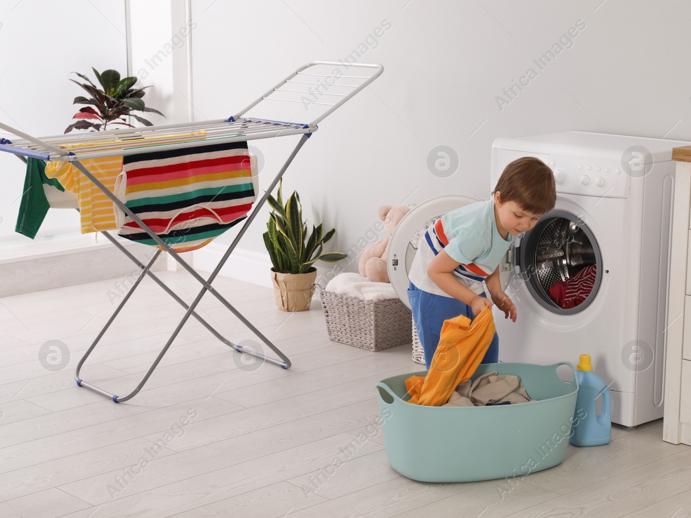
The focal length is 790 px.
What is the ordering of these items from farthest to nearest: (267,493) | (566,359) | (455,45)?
(455,45), (566,359), (267,493)

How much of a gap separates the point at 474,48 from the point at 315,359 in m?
1.30

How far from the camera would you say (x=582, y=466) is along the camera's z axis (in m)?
2.10

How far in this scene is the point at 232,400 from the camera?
259 cm

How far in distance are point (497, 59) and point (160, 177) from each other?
1306 millimetres

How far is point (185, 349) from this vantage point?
3073mm

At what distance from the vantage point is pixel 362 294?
3039mm

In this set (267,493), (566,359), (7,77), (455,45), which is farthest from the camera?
(7,77)

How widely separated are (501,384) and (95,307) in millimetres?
2206

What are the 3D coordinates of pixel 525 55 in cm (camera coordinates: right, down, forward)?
(63, -71, 279)

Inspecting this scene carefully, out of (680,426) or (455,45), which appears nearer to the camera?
(680,426)

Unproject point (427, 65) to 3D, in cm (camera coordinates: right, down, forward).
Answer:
(32, -76, 312)

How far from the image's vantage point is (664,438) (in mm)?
2247

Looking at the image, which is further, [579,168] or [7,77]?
[7,77]

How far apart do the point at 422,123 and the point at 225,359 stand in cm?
121

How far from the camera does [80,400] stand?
260cm

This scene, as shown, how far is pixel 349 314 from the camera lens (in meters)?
3.07

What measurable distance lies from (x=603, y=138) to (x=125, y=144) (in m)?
1.46

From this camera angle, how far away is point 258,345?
10.1ft

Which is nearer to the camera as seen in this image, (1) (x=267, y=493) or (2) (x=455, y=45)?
(1) (x=267, y=493)

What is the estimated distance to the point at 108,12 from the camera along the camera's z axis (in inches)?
166

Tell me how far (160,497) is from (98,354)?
1.19 m

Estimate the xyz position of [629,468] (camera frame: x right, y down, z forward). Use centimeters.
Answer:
(75, 55, 209)
